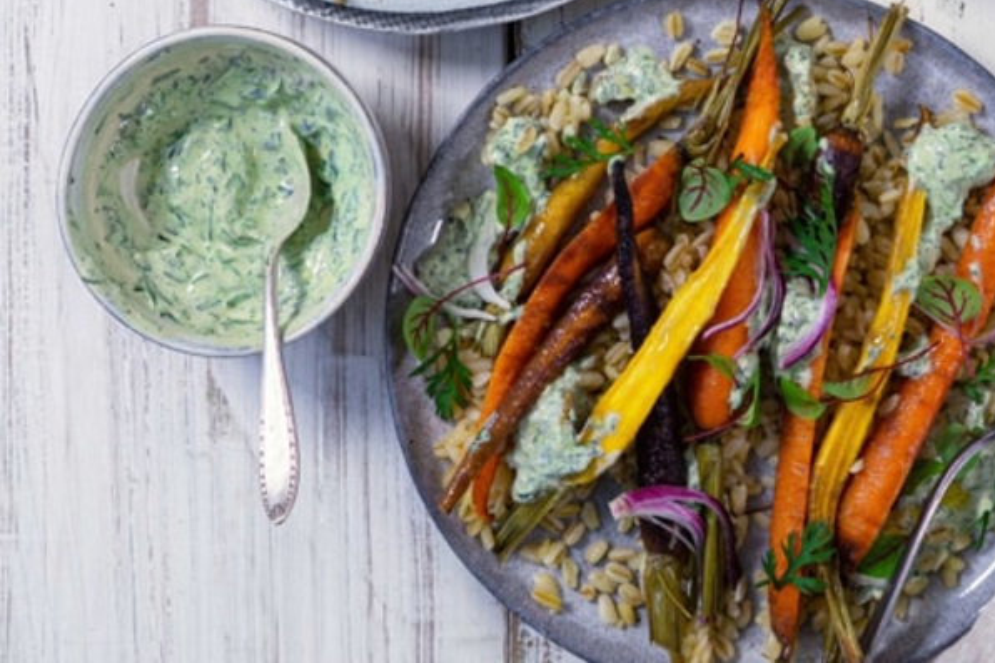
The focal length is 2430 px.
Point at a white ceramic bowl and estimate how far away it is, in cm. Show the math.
Pixel: (202, 187)
Edges: (82, 278), (359, 101)
Size in pixels = √((359 - 82)² + (278 - 101)²) = 329 px
Real size ≈ 11.3 cm
Distance = focal length · real size / size in pixels = 2430 · 11.3 / 329 = 83.5 cm
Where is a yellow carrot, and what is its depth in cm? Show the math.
Pixel: (673, 331)
Edges: (580, 481), (780, 134)
Size in pixels = √((780 - 580)² + (481 - 134)²) = 401 px
Real size ≈ 13.5 cm
Distance = focal length · real size / size in pixels = 2430 · 13.5 / 401 = 81.8 cm
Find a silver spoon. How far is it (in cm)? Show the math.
Pixel: (272, 341)
Edges: (276, 521), (286, 124)
Size in pixels = √((286 - 276)² + (521 - 124)²) = 397 px
Real size ≈ 13.5 cm
Distance = focal length · real size / size in pixels = 2430 · 13.5 / 397 = 82.6 cm
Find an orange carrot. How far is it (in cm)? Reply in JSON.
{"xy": [942, 369], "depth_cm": 82.7}
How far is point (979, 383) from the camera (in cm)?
83.5
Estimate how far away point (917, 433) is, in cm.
83.0
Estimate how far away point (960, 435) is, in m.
0.835
